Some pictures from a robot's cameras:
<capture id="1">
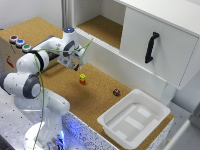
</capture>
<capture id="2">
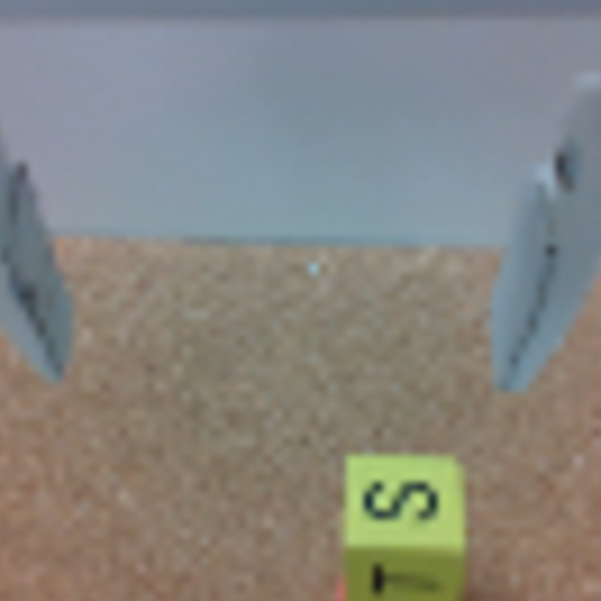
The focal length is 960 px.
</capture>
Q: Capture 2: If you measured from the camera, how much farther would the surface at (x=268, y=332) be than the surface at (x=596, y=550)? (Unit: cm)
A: The depth gap between the surface at (x=596, y=550) and the farther surface at (x=268, y=332) is 8.9 centimeters.
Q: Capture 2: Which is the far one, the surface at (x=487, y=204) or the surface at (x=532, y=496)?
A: Looking at the surface at (x=487, y=204) and the surface at (x=532, y=496), the one further back is the surface at (x=487, y=204).
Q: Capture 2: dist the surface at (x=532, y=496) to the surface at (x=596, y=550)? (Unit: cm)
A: As the crow flies, the surface at (x=532, y=496) to the surface at (x=596, y=550) is 3.1 centimeters.
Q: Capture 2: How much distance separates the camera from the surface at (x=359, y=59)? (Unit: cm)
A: The surface at (x=359, y=59) has a depth from the camera of 47.5 centimeters.
